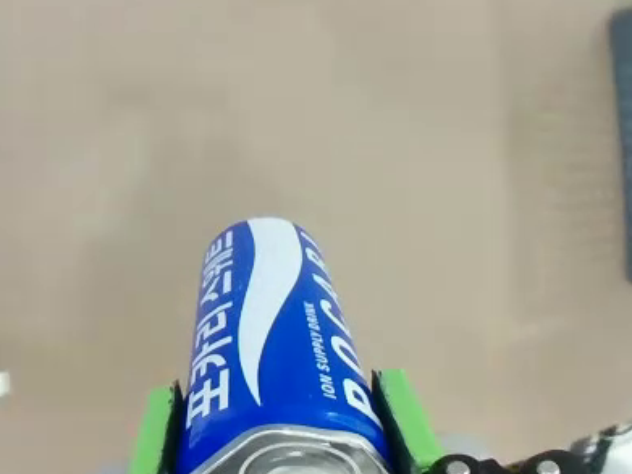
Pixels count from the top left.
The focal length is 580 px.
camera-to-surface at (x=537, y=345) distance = 0.52m
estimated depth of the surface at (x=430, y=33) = 0.46m
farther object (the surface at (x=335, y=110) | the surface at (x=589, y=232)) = The surface at (x=589, y=232)
